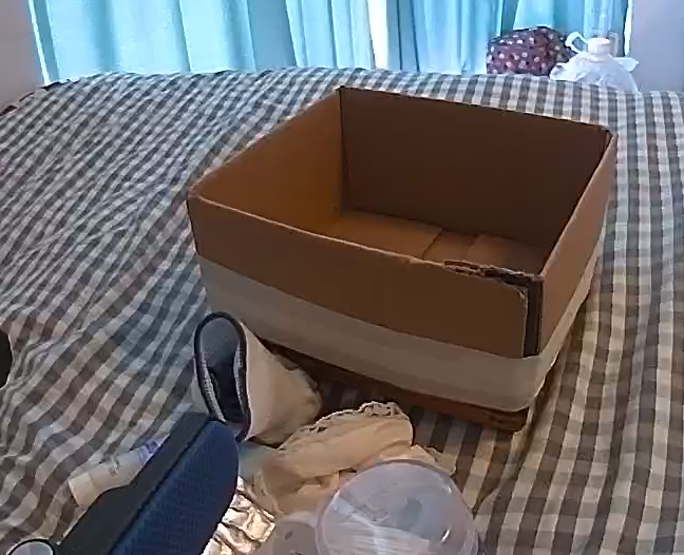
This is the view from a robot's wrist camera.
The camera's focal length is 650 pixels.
Between the surface at (680, 153) and the surface at (394, 4), the one that lies farther from the camera is the surface at (394, 4).
The real-world distance between the surface at (394, 4) and the surface at (661, 504) is approximately ninety-two inches.
The distance between the camera and the surface at (15, 74) comes out to thirty-five inches.
The direct distance between the surface at (99, 274) and the surface at (680, 153) works out to twenty-one inches.
Measured from the camera, the closer of the surface at (661, 504) and the surface at (68, 48) is the surface at (661, 504).
